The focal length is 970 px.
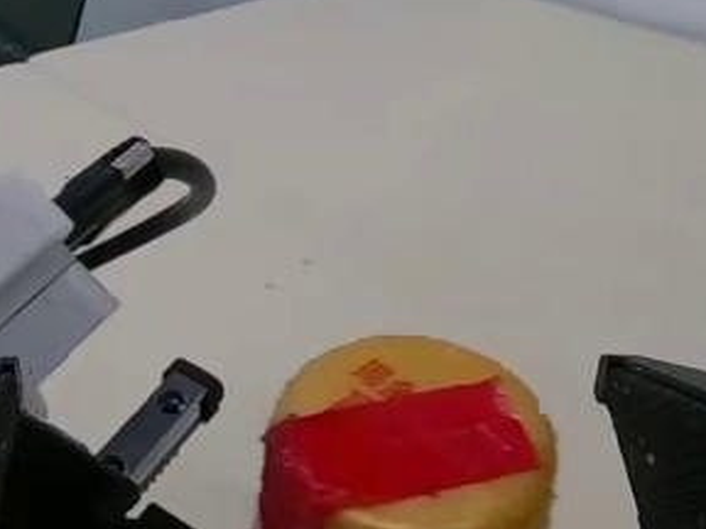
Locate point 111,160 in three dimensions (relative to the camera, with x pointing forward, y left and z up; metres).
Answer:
(0.196, 0.050, 0.022)

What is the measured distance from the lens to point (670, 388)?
94 mm

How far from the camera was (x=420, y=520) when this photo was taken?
89 millimetres

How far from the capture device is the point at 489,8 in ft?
2.590

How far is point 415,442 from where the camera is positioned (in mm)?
95

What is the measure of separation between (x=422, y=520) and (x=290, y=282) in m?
0.355

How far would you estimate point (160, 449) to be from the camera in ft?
0.632

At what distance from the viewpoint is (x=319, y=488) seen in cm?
9.0

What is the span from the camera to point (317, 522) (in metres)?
0.089

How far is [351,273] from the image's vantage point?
454mm

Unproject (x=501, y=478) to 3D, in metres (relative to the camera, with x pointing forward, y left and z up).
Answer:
(0.094, -0.014, -0.020)

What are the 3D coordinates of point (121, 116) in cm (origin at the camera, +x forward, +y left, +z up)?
(60.7, 14.8, 9.5)

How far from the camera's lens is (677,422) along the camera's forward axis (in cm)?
9.2
